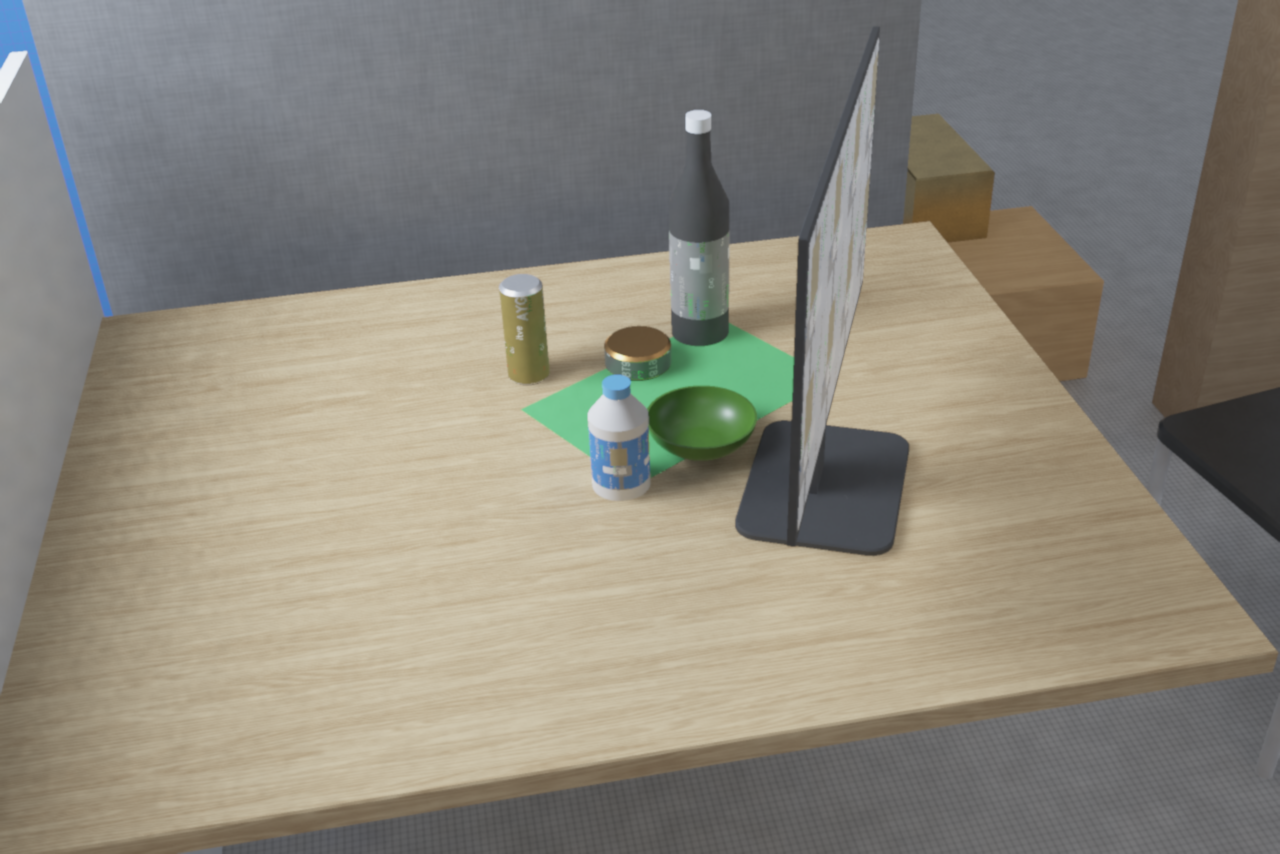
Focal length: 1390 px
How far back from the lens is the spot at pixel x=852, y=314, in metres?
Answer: 1.58
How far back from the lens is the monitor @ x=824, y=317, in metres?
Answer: 1.28
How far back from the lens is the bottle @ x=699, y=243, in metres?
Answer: 1.71
